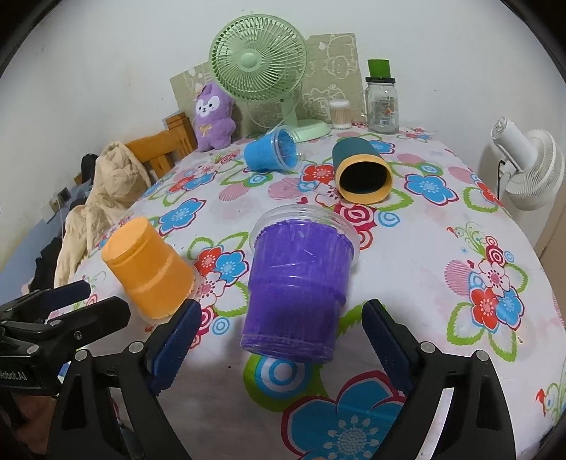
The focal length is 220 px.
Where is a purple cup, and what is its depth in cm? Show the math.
Location: (305, 248)
Endpoints: (250, 273), (346, 291)
Size in pixels = sqrt((346 - 250)**2 + (291 - 273)**2) = 98 px
Actual size ~ 5.4 cm
Distance = focal length * actual size / size in pixels = 220 * 5.4 / 98 = 12.1 cm
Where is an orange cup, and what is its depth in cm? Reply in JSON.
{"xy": [154, 275], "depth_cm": 15.0}
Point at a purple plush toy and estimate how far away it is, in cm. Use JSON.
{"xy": [215, 123], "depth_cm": 53.1}
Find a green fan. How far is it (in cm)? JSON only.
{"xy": [242, 67], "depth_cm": 32.6}
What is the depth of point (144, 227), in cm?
14.4
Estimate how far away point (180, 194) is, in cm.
38.6
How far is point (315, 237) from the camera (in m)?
0.11
